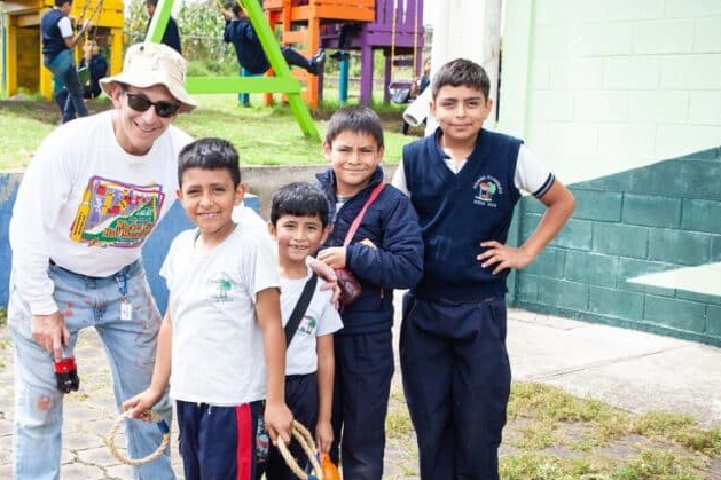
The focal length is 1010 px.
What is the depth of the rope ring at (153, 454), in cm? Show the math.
Edges: (104, 441), (171, 441)
Real size ≈ 22.4 cm
Apparent size = 171 - 104 = 67 px
Distance = focal length × real size / apparent size = 1010 × 22.4 / 67 = 337.7 cm
